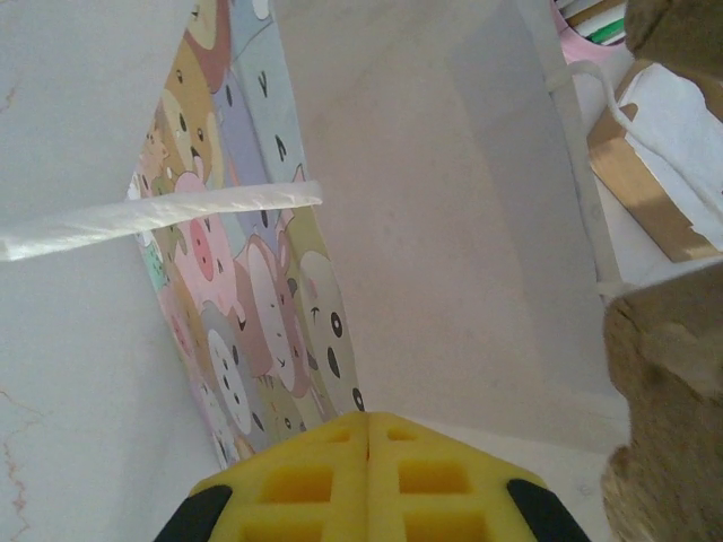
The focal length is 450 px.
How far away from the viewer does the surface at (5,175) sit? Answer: Looks like 306 millimeters.
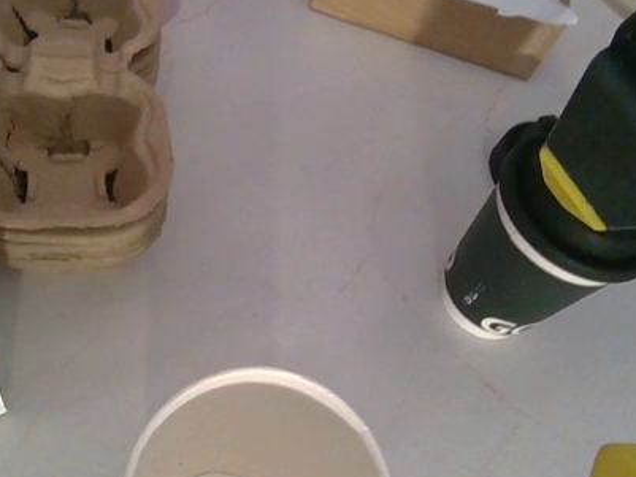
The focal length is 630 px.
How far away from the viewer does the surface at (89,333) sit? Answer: Looks like 331 millimeters.
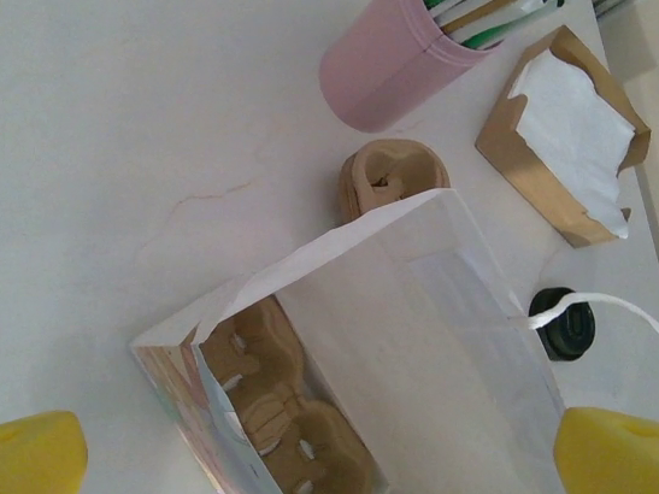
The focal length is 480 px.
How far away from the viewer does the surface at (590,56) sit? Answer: Looks like 643 millimeters.
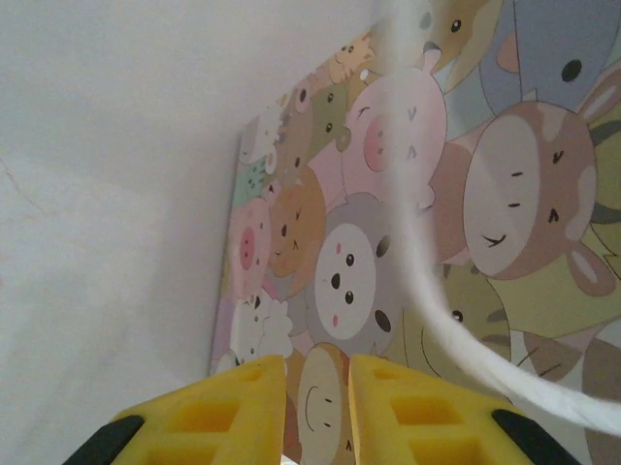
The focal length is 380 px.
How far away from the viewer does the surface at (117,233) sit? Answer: Looks like 249 millimeters.
